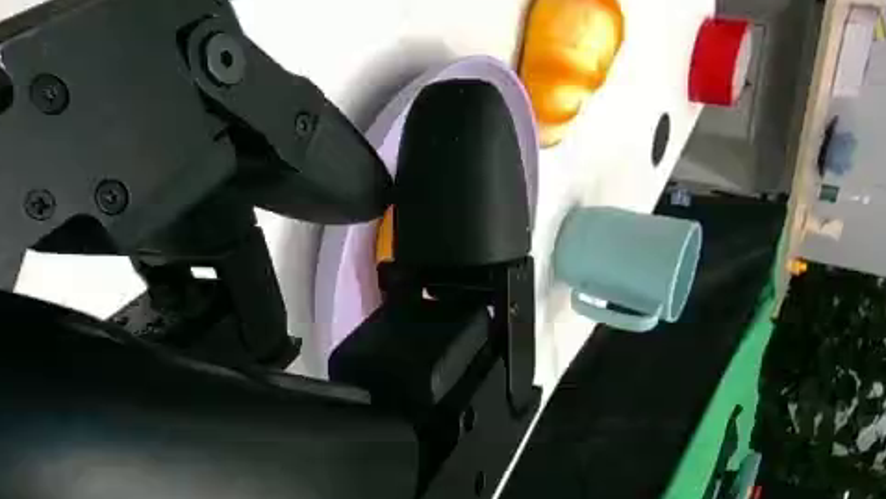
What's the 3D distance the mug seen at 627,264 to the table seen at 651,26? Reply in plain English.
approx 238mm
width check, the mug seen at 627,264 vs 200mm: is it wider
no
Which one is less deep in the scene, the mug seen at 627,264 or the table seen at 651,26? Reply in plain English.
The mug, I think.
